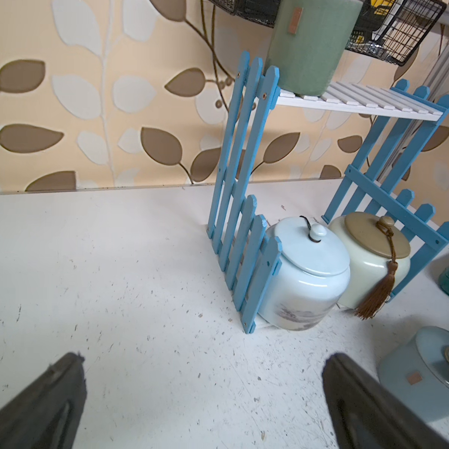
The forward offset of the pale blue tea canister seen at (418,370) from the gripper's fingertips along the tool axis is 12.7 centimeters.
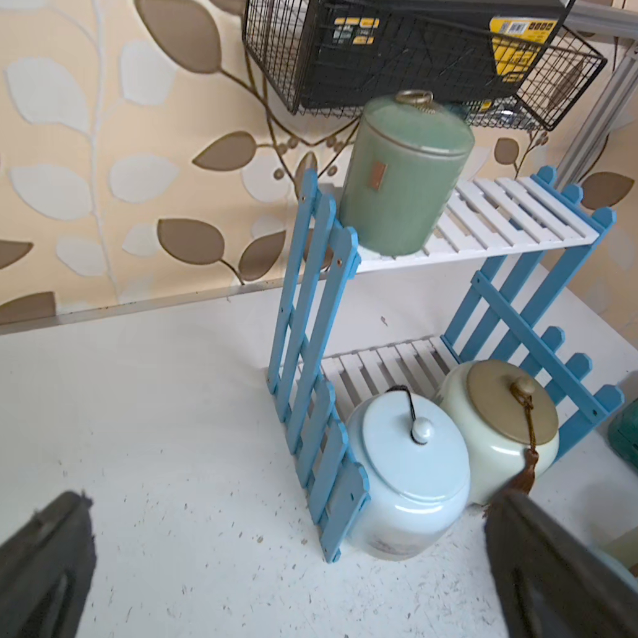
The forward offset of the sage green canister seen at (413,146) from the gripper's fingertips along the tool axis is 20.8 centimeters.
